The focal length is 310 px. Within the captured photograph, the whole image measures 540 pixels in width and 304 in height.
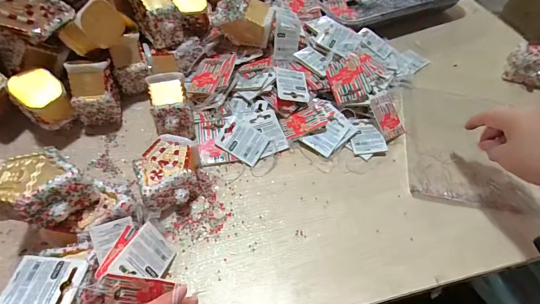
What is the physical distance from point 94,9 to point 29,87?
117 millimetres

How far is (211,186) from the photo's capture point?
370 mm

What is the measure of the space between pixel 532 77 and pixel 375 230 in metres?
0.390

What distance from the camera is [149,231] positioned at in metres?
0.304

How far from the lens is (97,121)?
1.347 ft

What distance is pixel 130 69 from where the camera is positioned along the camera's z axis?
41.8cm

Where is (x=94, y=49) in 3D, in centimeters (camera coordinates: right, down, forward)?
(-21.4, -12.5, 37.7)

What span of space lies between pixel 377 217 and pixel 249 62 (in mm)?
277

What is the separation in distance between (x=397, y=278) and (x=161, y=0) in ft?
1.486

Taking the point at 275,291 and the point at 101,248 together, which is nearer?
the point at 101,248

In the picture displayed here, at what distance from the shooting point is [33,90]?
0.353m

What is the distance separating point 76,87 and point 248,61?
0.744ft

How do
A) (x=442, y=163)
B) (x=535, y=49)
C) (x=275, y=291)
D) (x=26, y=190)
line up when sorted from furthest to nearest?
(x=535, y=49) → (x=442, y=163) → (x=275, y=291) → (x=26, y=190)

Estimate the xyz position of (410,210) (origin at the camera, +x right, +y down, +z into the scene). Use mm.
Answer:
(166, 69, 365)

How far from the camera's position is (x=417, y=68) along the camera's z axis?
1.732 feet

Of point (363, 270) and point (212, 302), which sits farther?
point (363, 270)

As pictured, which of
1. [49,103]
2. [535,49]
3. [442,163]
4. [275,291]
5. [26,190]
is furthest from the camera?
[535,49]

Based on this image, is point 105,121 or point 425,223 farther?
point 105,121

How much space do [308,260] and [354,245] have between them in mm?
55

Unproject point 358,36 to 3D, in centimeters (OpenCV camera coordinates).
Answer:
(13.9, -18.2, 48.5)

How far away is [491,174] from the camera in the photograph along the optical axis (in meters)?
0.402

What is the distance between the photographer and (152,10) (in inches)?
16.36

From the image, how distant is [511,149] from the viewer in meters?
0.321
